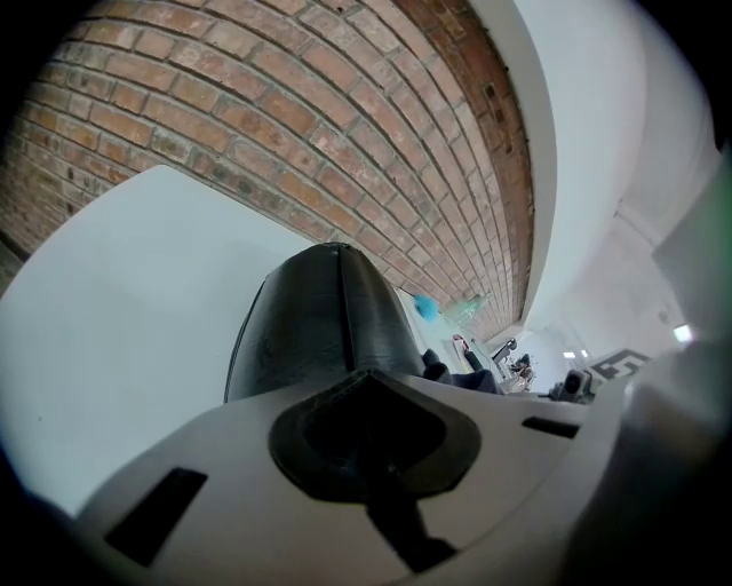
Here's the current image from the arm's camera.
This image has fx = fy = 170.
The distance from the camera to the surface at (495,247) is 70.3 centimetres.
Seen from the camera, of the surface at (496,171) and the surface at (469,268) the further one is the surface at (469,268).
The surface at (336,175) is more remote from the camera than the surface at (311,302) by 20.0 centimetres.
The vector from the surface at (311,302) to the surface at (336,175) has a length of 33.4 centimetres.
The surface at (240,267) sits 22.8 centimetres from the camera.
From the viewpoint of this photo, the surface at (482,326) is 166.3 centimetres away.
